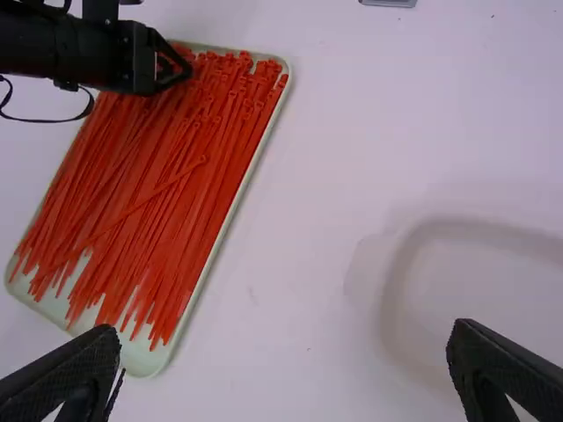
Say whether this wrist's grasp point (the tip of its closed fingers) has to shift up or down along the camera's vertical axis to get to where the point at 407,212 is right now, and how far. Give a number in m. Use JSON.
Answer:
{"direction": "up", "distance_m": 0.037}

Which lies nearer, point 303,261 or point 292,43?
point 303,261

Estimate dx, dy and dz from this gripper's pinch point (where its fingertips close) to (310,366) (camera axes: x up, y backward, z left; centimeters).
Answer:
(-9.8, -20.7, -2.4)

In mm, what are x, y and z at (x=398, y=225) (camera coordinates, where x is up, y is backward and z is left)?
(-9, -314, -105)

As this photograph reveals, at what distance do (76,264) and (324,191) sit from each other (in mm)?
304

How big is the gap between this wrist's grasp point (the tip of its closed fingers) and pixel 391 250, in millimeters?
235

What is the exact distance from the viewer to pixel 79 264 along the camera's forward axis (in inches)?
15.93

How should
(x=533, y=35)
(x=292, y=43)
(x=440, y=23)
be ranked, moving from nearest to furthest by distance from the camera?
1. (x=533, y=35)
2. (x=440, y=23)
3. (x=292, y=43)

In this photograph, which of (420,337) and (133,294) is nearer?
(420,337)

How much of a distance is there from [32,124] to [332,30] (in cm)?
44.7

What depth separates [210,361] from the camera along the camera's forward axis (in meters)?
0.329

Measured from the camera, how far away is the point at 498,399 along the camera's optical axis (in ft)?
0.265

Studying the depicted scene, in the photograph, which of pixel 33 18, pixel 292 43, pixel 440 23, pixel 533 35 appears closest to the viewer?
pixel 33 18

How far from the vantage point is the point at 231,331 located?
331mm

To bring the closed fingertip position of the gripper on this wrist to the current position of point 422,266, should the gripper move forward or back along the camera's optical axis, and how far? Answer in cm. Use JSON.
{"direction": "forward", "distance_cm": 20.2}

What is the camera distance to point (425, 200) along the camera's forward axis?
1.028ft

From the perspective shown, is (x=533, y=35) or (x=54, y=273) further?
(x=54, y=273)

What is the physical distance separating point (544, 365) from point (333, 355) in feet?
0.821

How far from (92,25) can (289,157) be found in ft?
0.723

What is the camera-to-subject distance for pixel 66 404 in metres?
0.081

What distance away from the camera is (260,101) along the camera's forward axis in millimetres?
381

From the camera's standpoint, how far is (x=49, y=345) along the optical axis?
38.7 cm

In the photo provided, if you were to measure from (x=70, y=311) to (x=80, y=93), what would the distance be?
30.5cm

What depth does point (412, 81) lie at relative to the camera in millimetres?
350

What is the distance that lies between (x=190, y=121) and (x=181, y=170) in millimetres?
60

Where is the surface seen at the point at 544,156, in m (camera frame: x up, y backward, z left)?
(0.051, -0.295, -0.226)

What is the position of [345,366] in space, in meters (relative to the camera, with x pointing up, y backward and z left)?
(-0.129, -0.294, -0.054)
